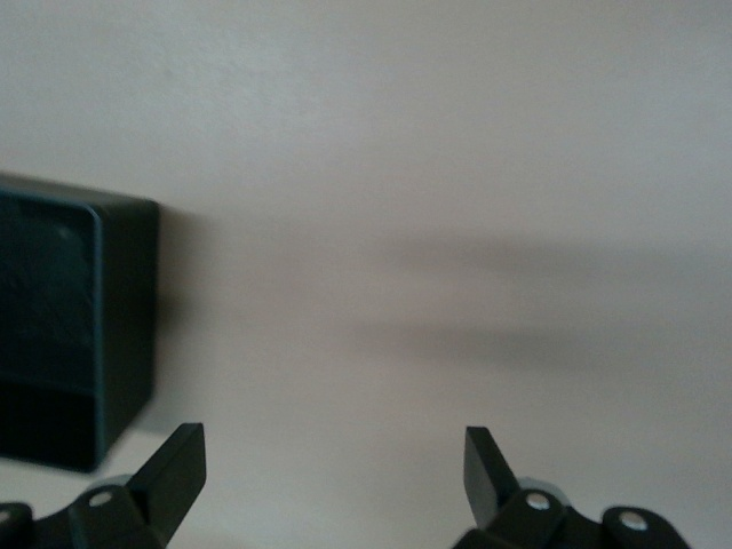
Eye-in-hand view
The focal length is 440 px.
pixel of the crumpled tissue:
Not in the image
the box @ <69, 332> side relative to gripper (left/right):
left
